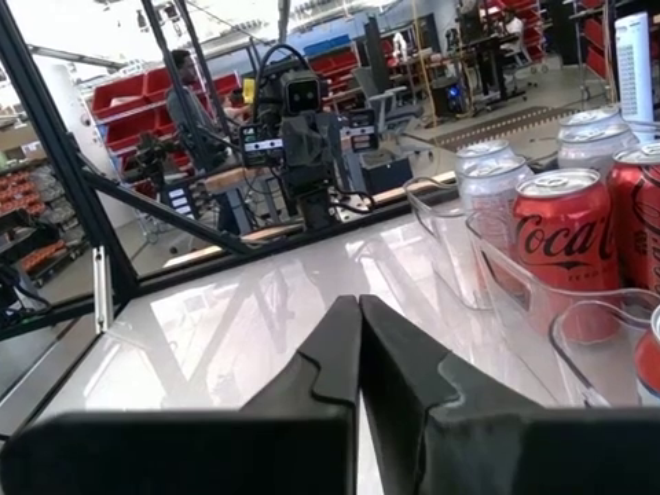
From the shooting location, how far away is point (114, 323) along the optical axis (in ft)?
2.258

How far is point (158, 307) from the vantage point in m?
0.698

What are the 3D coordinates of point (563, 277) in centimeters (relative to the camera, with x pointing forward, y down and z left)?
(32.3, 2.1, -16.7)

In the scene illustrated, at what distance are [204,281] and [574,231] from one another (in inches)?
23.28

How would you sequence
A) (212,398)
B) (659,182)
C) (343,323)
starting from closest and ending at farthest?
(343,323), (659,182), (212,398)

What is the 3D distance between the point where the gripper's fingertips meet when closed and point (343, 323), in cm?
2.2

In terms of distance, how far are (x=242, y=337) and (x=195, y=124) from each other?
190.8 centimetres

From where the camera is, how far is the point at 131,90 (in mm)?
3268

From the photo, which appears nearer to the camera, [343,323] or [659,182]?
[343,323]

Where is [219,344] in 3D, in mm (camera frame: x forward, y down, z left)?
(520, 114, 130)

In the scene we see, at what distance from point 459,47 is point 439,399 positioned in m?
5.511

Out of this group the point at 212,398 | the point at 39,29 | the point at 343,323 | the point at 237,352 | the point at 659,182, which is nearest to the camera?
the point at 343,323

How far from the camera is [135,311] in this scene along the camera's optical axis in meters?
0.716

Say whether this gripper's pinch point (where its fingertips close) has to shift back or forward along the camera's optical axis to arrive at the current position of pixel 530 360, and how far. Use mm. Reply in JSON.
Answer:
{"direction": "forward", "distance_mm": 228}

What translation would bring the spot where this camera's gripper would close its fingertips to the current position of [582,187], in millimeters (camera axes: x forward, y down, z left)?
(194, -58, -162)

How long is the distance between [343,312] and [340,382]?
0.097ft

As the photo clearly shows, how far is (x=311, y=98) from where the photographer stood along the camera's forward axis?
1.967ft

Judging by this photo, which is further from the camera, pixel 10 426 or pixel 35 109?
pixel 35 109

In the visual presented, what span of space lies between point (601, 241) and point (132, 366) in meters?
0.503

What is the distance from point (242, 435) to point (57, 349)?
77.8 centimetres

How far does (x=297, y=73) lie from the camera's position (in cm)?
59.0

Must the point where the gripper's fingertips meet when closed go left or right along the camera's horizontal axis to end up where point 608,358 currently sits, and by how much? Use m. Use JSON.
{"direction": "right", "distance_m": 0.188}

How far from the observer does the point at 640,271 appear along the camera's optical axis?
342 millimetres

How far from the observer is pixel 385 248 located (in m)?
0.652

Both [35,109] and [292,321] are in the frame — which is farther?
[35,109]

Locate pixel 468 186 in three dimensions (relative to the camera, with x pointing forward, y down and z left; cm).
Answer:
(40.0, -5.5, -12.3)

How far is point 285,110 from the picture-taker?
0.604 m
